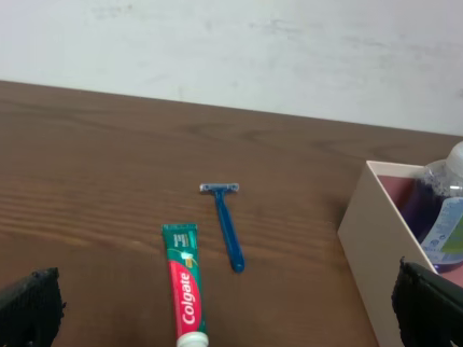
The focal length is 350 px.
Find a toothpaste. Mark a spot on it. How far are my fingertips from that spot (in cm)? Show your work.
Where the fingertips would meet: at (217, 284), depth: about 9.5 cm
Toothpaste: at (179, 233), depth: about 32.6 cm
Forward = object depth - fingertip depth = 32.6 - 9.5 = 23.1 cm
Right of the fingertips: about -3.8 cm
Down from the fingertips: about 3.4 cm
Distance = sqrt(forward^2 + right^2 + down^2) = sqrt(23.1^2 + (-3.8)^2 + 3.4^2) = 23.7 cm
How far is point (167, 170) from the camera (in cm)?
43.2
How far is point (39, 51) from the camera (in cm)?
57.5
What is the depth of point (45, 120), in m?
0.505
